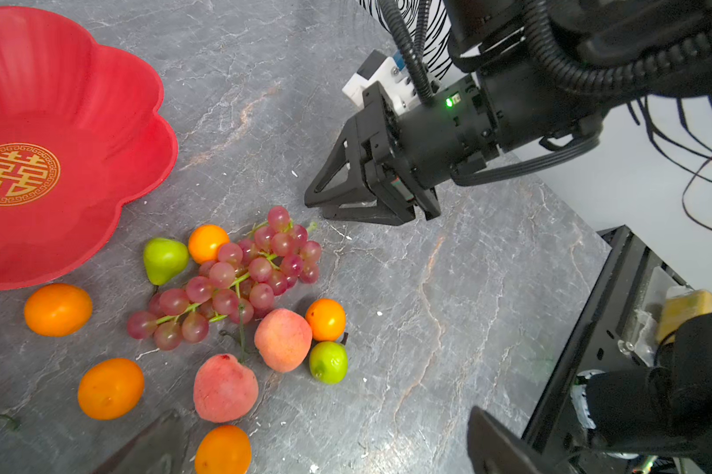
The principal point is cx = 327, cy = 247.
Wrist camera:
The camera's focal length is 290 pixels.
<question>Please provide the x, y, z coordinates, in centimeters, of the gold emblem in a frame centered at the closed fingertips of the gripper and aligned with the camera (x right, y up, z forward).</question>
<answer>(-25.3, 11.0, 14.1)</answer>
